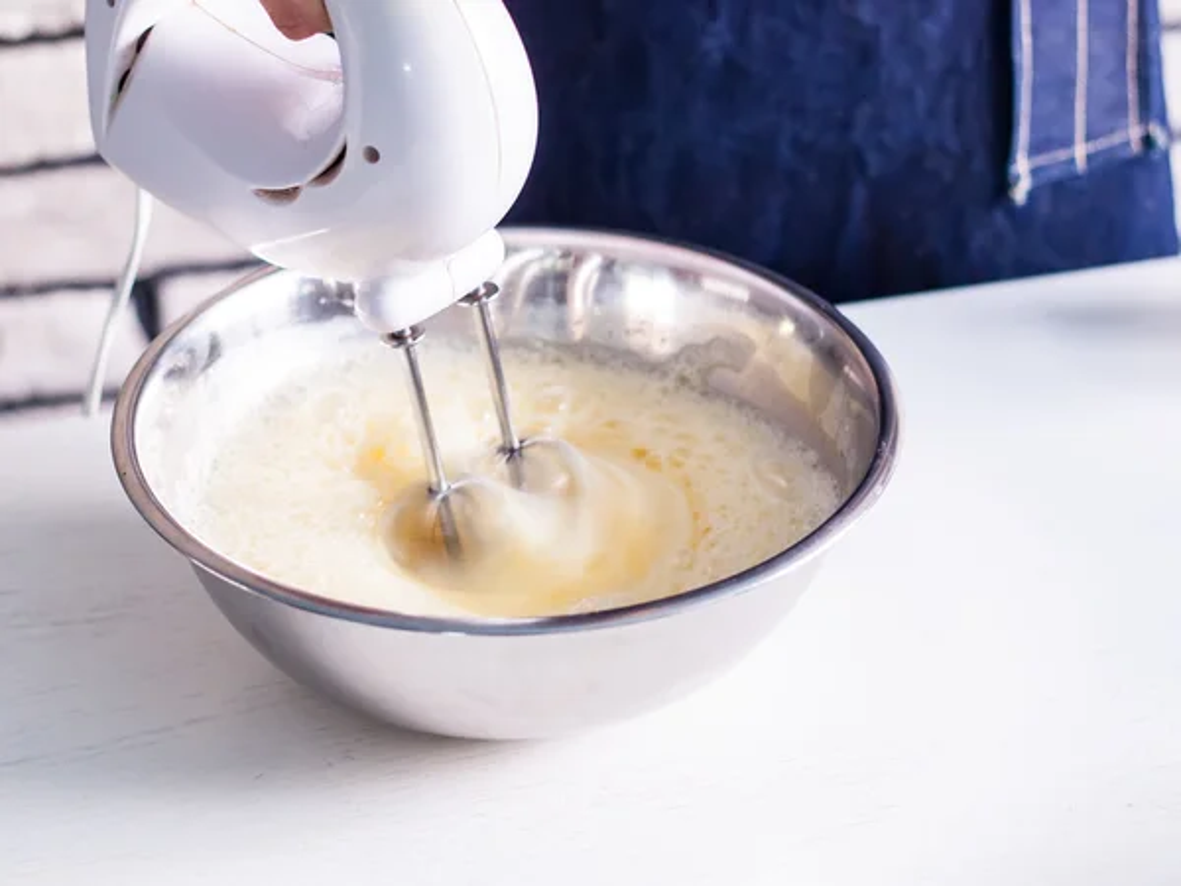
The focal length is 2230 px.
- the white electrical cord aperture needed: 0.006 meters.
- the bowl rim length: 0.238 meters.
